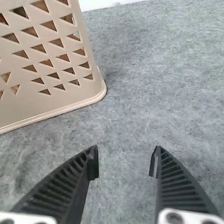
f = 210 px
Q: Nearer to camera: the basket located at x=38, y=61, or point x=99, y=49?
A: the basket located at x=38, y=61
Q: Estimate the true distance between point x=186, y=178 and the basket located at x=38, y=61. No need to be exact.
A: 17 centimetres
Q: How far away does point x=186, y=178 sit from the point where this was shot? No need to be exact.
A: 10 centimetres
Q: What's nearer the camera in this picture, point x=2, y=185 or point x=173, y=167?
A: point x=173, y=167
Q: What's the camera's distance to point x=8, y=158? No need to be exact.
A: 21 centimetres
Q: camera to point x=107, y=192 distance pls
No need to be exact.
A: 17 centimetres
